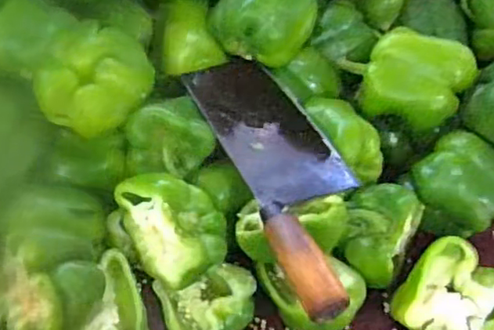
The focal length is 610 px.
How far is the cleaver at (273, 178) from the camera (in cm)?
51.0
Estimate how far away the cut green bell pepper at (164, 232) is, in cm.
53.0
